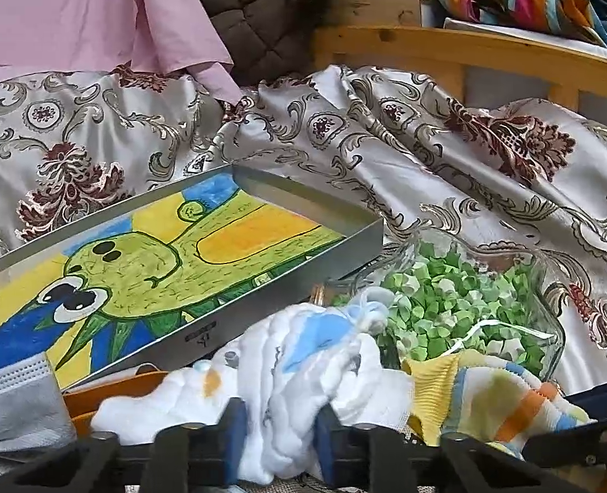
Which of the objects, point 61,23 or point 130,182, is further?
point 61,23

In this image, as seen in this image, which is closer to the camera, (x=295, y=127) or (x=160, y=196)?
(x=160, y=196)

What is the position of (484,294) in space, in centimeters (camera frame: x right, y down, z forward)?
(11.6, 2.7, 24.8)

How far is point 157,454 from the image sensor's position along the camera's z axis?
0.259 ft

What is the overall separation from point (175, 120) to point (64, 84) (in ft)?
0.647

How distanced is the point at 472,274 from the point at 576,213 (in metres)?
0.164

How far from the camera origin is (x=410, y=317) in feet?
0.796

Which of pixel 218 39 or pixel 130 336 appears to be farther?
pixel 218 39

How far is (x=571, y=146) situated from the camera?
1.213ft

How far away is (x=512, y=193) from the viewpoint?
36.7 centimetres

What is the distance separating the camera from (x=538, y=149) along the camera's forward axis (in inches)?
15.52

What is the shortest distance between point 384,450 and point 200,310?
241 mm

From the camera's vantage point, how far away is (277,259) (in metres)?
0.362

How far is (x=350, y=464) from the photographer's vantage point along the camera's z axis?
0.304ft

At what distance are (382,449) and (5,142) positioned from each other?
0.578m

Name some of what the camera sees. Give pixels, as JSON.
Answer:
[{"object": "white baby garment", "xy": [274, 388]}]

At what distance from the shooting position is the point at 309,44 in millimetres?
749

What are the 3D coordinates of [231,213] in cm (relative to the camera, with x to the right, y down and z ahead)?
(-7.9, -3.7, 45.4)
